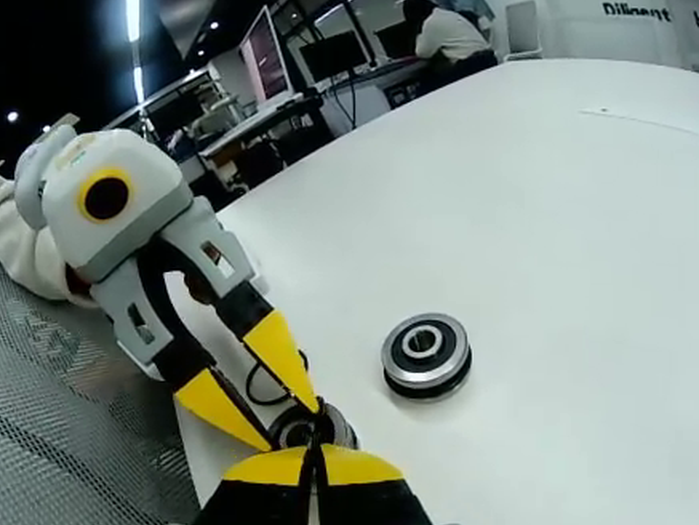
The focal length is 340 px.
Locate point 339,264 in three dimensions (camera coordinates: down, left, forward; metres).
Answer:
(0.002, 0.008, 0.273)

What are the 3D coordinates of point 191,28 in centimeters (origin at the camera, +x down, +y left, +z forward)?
(-65.6, 39.7, 69.1)

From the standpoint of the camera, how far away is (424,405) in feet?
0.474

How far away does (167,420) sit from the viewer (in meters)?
0.216

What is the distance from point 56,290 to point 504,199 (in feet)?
1.241

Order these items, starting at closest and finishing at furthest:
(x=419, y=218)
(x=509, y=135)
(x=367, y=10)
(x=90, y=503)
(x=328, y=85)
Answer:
(x=90, y=503) → (x=419, y=218) → (x=509, y=135) → (x=328, y=85) → (x=367, y=10)

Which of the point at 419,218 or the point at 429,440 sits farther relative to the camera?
the point at 419,218

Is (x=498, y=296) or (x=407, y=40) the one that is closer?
(x=498, y=296)

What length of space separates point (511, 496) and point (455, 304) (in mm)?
113

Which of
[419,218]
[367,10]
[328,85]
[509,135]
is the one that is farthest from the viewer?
[367,10]

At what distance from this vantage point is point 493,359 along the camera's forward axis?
150 millimetres

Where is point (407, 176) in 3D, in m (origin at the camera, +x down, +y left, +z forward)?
(-0.096, -0.066, 0.372)

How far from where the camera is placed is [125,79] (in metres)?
3.480

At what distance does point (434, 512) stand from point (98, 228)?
0.192 m

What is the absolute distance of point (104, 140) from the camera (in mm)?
118

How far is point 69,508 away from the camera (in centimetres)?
9.1

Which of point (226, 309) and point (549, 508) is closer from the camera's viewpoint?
point (549, 508)

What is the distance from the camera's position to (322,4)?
3448 millimetres

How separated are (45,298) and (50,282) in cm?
2.8

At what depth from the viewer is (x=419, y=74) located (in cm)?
192.3

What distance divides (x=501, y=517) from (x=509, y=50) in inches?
99.82

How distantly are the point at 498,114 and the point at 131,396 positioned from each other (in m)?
0.572

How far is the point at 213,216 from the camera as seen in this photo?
0.171 metres
